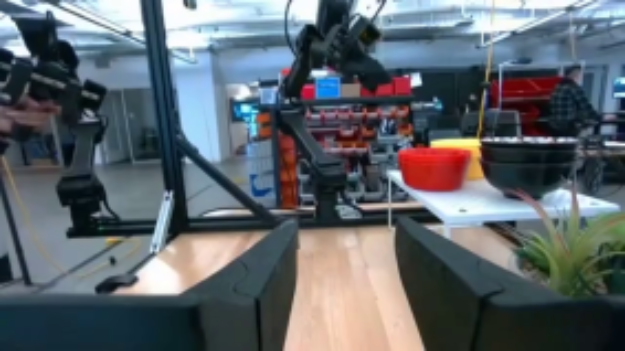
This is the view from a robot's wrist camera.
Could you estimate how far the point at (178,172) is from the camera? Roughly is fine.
~74 cm
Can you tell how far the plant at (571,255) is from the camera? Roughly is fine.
~24 cm
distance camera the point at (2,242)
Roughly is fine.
~219 cm
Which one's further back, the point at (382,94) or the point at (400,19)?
the point at (400,19)
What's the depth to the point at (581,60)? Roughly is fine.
~399 cm
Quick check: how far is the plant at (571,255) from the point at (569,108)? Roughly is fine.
~372 cm
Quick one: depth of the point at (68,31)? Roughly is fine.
~432 cm
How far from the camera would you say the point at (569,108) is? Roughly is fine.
~307 cm
